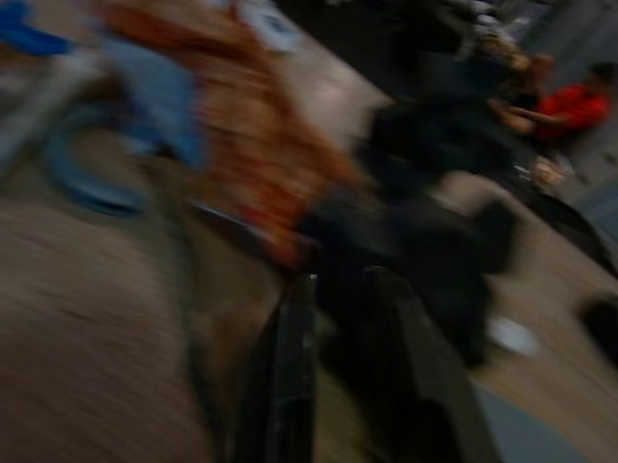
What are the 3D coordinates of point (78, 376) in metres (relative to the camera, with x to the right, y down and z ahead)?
(-0.058, 0.037, 0.100)

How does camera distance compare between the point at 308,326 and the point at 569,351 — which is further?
the point at 569,351

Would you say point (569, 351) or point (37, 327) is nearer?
point (37, 327)

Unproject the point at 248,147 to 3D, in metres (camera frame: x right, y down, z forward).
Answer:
(-0.023, -0.032, 0.153)

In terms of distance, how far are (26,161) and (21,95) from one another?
2.1 cm

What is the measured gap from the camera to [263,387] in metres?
0.068

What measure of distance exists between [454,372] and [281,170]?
0.108 meters

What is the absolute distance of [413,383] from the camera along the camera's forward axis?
0.219 ft

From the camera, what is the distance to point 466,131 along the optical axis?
0.674 feet

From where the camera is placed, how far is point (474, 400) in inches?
2.67

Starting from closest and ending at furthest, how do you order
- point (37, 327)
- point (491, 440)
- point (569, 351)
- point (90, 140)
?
point (491, 440) → point (37, 327) → point (90, 140) → point (569, 351)

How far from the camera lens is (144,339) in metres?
0.114

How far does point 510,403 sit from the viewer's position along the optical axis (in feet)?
0.554

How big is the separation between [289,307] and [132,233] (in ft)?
0.244

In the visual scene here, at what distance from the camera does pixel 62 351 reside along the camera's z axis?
0.333ft

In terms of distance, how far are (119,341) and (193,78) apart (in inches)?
3.84

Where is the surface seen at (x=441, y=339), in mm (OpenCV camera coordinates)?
(27, 22, 79)

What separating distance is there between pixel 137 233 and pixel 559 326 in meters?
0.236

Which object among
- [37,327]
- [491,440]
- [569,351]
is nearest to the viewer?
[491,440]

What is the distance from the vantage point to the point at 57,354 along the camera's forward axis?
101 millimetres

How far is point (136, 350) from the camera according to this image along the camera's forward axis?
0.111 m
